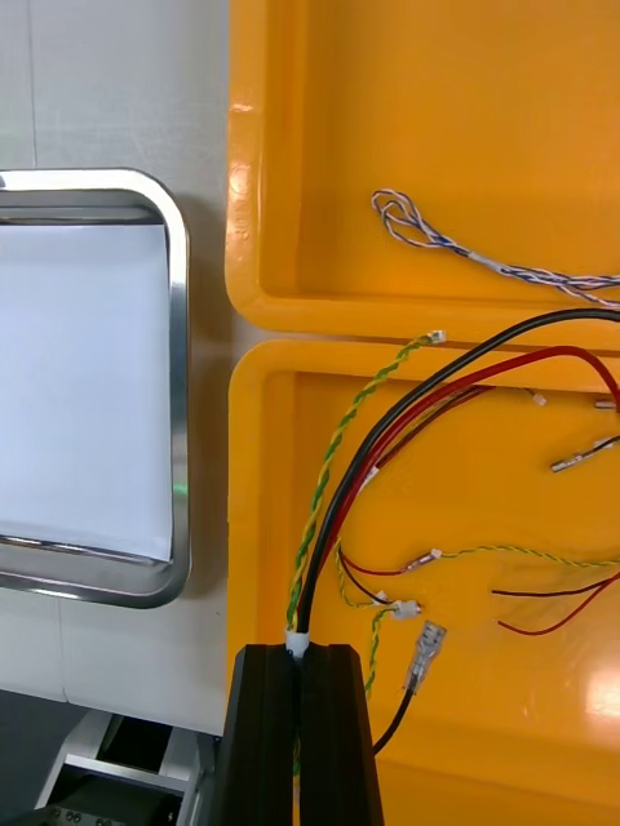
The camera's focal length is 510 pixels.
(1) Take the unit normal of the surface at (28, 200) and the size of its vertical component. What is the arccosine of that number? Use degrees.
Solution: 72
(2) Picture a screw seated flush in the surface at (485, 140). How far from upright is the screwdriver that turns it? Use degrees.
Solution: 1
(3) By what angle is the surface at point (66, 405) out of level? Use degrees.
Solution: 1
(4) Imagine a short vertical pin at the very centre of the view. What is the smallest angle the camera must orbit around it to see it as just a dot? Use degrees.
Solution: 15
